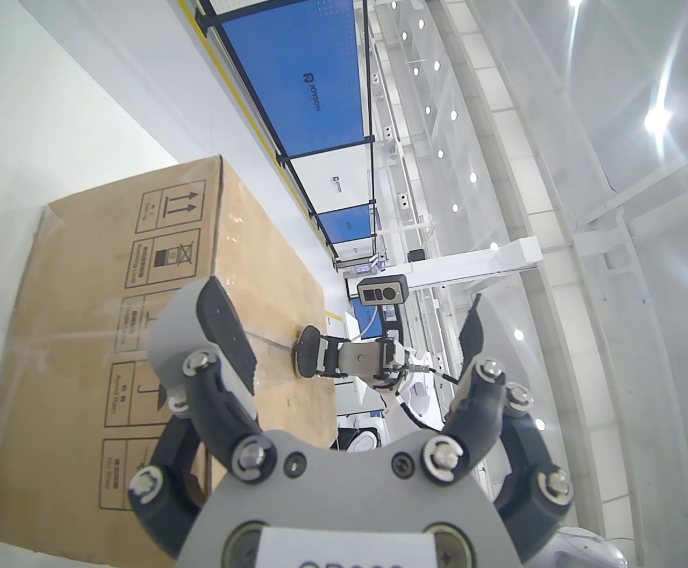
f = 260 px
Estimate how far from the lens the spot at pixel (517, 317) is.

Looks like 5.89 m.

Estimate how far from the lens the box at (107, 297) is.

Looks like 0.15 m.

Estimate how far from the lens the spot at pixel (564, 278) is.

Looks like 4.73 m.

